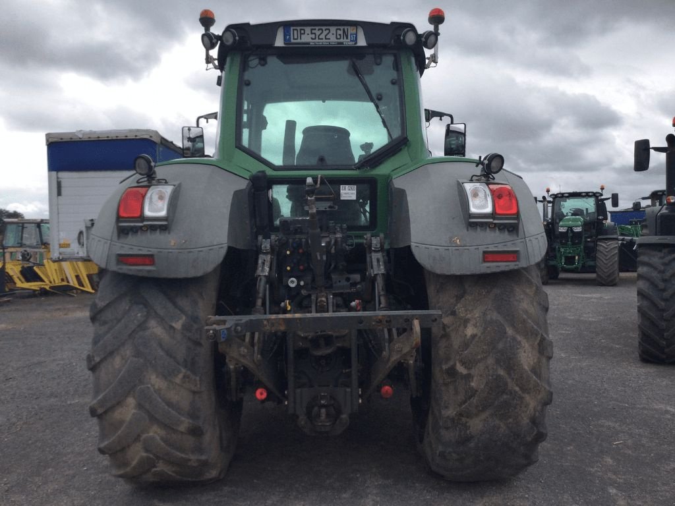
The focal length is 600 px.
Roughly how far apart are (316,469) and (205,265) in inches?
54.5

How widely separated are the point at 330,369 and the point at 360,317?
565 millimetres

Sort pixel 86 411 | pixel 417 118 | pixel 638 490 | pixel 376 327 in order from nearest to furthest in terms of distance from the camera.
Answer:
1. pixel 376 327
2. pixel 638 490
3. pixel 417 118
4. pixel 86 411

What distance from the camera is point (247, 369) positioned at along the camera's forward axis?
2.96 metres

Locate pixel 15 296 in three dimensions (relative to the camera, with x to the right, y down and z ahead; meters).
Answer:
(-8.46, 1.13, 15.67)

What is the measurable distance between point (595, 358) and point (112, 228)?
558cm

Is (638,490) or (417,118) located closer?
(638,490)

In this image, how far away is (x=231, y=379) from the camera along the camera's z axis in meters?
2.96

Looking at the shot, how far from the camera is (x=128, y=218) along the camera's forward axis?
277 cm

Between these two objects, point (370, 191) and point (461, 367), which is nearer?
point (461, 367)

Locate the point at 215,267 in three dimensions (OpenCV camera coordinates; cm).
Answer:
(-59, 7, 287)

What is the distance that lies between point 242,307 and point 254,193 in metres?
0.67

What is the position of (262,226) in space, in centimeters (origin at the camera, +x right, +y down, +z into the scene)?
(-43, -15, 342)

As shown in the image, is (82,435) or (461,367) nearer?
(461,367)

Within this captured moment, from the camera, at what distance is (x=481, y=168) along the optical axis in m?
2.97

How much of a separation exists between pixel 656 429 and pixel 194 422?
3157 millimetres

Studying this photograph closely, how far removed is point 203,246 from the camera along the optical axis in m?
2.75

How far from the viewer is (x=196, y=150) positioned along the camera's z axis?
15.3 feet

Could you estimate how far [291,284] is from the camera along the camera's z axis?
3.22 m

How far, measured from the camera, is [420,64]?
13.2 ft

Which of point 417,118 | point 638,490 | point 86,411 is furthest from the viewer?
point 86,411

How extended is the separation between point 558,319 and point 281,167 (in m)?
7.32

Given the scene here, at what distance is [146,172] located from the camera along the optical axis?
286 cm
